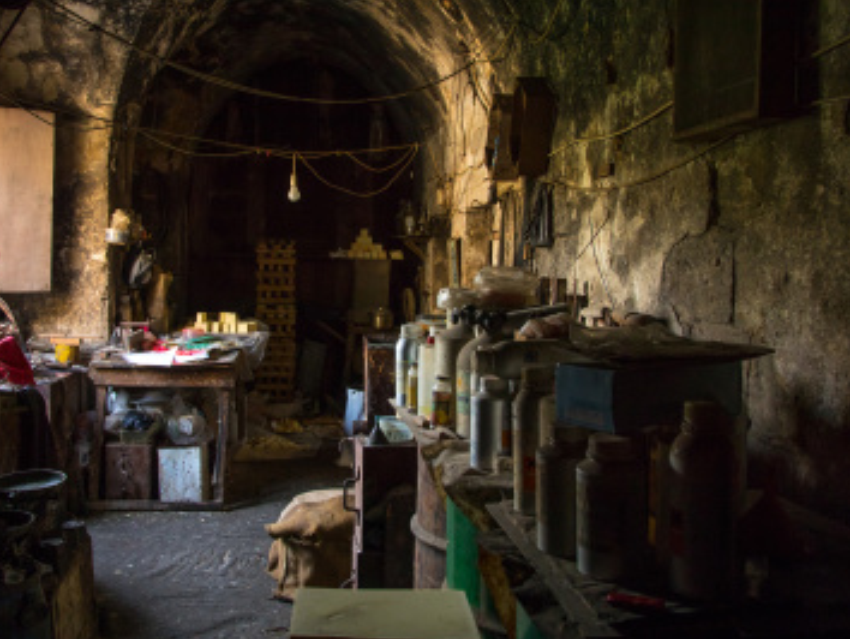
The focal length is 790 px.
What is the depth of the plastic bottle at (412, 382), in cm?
474.0
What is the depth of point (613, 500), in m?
1.827
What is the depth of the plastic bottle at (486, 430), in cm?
308.0
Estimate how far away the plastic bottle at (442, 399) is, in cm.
410.9
